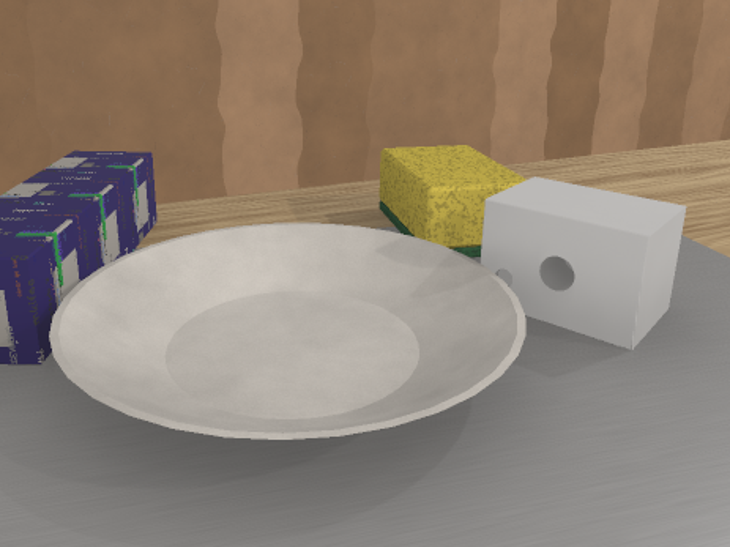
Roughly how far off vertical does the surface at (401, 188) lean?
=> 0 degrees.
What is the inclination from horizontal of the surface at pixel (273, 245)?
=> 33 degrees.
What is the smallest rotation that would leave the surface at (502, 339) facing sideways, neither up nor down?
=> 57 degrees.
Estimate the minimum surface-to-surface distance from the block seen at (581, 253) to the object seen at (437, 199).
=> 18 millimeters.
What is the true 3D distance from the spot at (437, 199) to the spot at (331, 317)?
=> 97 millimeters.
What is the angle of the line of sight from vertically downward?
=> 67 degrees.
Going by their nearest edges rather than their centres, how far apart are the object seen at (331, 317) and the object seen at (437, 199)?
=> 29 millimeters.
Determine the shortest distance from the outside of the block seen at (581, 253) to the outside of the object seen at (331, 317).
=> 9 millimeters.
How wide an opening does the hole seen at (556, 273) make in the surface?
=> 16 millimeters.
